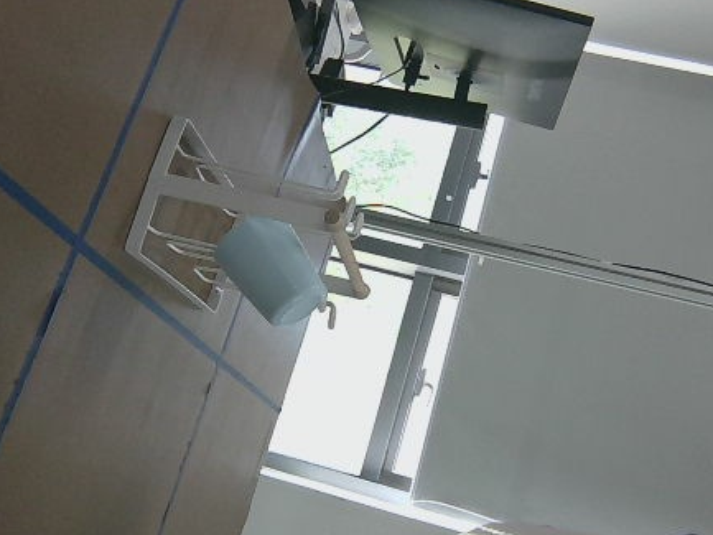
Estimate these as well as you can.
depth from camera for the surface at x=37, y=254
A. 0.30 metres
B. 0.54 metres
Answer: B
Work out how far the surface at x=419, y=318 is from the camera's viewpoint.
A. 2.77 metres
B. 5.15 metres
Answer: A
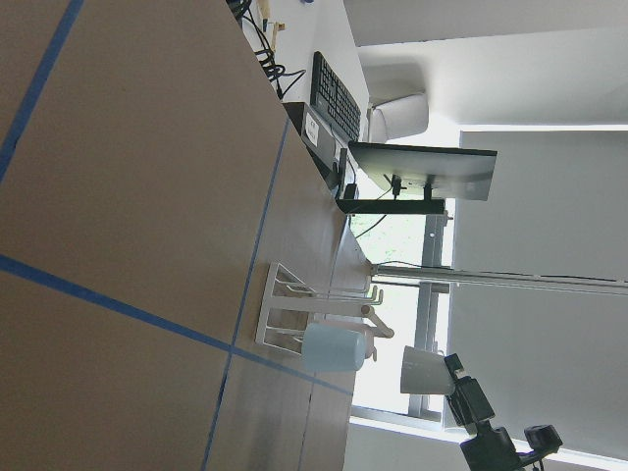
depth from camera for the surface at x=408, y=51
A. 1.39 metres
B. 2.25 metres
Answer: B
Work out how far the surface at x=587, y=94 is from the camera's viewpoint.
A. 2.34 metres
B. 5.78 metres
C. 3.68 metres
Answer: A
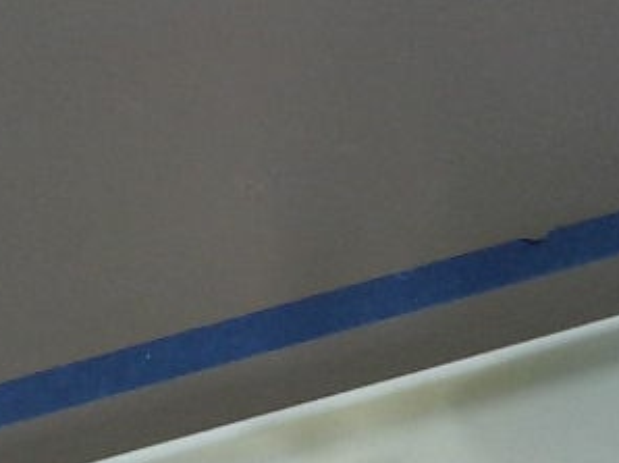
depth from camera for the surface at x=104, y=383
A. 0.44 metres
B. 0.89 metres
C. 1.79 metres
D. 0.22 metres
Answer: D
Work out how far the surface at x=154, y=410 is from the camera's viewpoint.
A. 0.40 metres
B. 0.06 metres
C. 0.22 metres
D. 0.12 metres
Answer: C
